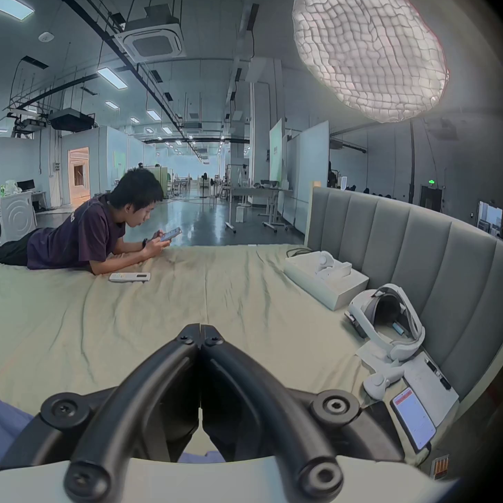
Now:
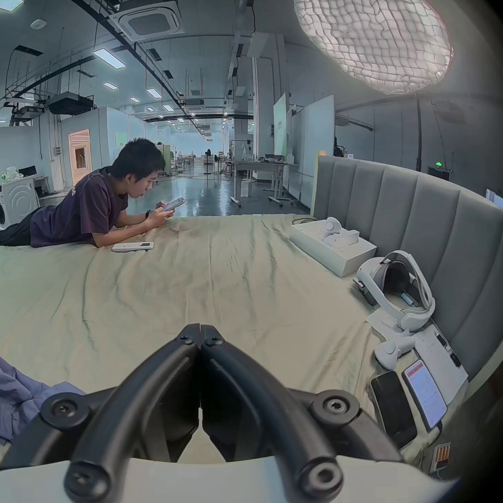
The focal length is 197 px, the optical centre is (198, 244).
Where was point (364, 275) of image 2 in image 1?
[355, 309]
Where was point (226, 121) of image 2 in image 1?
[223, 144]
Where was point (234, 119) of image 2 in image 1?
[230, 143]
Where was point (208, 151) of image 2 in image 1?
[204, 174]
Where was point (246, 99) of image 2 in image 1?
[243, 123]
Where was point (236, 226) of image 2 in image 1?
[231, 258]
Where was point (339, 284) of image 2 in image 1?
[331, 317]
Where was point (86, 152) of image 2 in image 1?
[84, 169]
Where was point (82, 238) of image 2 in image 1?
[80, 265]
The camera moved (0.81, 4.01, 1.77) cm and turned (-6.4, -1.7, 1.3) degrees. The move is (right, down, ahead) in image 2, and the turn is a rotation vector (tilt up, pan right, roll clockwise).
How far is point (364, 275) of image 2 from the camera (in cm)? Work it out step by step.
Same point in image 1: (355, 309)
Lens distortion: too large to triangulate
Depth ≈ 39.3 cm
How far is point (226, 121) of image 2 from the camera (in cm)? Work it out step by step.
Same point in image 1: (223, 144)
Lens distortion: too large to triangulate
Depth ≈ 586.5 cm
